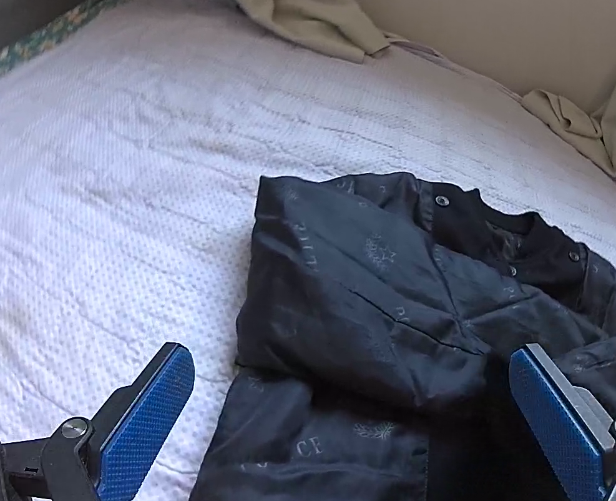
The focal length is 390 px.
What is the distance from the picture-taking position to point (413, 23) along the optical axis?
763 mm

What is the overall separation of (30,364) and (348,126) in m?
0.470

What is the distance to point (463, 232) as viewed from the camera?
376mm

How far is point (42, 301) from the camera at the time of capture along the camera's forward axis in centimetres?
26.3

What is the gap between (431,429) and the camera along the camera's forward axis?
0.247 metres

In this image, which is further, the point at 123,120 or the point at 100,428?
the point at 123,120

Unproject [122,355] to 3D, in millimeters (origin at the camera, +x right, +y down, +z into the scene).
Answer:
(-141, 78, 257)

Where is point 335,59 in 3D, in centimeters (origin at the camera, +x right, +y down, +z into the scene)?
(4.4, -35.3, 64.8)

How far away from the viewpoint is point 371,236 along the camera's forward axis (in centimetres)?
31.3

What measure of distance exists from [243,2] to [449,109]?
0.448 meters

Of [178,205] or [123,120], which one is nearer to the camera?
[178,205]

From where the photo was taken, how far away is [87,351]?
250mm

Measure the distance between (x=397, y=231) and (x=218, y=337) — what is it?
0.568 ft

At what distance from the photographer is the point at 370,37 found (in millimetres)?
696

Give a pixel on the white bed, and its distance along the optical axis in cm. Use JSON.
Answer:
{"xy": [49, 201], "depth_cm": 33.3}

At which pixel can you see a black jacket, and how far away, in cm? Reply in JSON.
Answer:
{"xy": [361, 332], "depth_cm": 25.7}

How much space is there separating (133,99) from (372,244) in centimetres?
39.3

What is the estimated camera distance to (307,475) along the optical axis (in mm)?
205

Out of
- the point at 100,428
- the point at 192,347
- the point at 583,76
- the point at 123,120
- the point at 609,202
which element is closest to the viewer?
the point at 100,428
